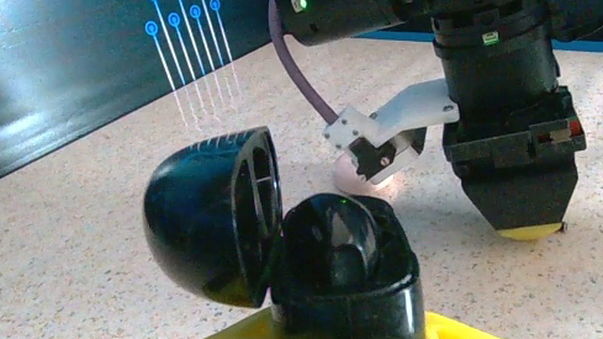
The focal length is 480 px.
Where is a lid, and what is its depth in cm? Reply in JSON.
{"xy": [215, 195], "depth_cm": 5.9}
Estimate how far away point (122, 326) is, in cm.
29.4
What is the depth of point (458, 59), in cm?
23.9
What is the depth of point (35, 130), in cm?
52.1
